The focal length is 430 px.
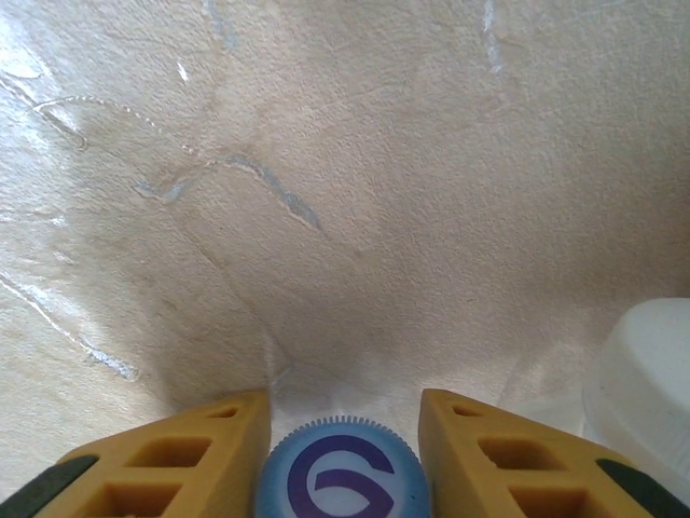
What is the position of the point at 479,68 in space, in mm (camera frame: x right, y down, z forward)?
(22, -30, 67)

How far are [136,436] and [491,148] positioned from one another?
7.8 centimetres

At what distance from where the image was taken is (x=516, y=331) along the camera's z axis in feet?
0.33

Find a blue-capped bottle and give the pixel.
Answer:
(342,474)

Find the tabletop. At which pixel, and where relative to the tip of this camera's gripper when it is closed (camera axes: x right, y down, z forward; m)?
(323,162), offset (-0.004, -0.049, -0.025)

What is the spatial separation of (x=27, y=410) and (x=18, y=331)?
0.065 feet

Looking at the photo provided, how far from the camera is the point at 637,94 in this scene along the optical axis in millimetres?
76

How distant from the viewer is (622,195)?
3.42 inches

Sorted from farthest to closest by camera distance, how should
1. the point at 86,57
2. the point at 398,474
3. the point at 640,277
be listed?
the point at 640,277
the point at 398,474
the point at 86,57

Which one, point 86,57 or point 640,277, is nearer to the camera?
point 86,57

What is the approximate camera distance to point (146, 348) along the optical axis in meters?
0.08

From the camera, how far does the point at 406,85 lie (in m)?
0.07

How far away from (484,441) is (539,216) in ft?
0.14

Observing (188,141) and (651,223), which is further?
(651,223)

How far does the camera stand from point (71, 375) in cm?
8.0

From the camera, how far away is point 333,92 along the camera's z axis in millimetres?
64

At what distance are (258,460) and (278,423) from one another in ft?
0.05

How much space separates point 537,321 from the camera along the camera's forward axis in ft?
0.33

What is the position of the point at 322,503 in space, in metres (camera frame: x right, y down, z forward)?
(-0.003, 0.043, 0.073)
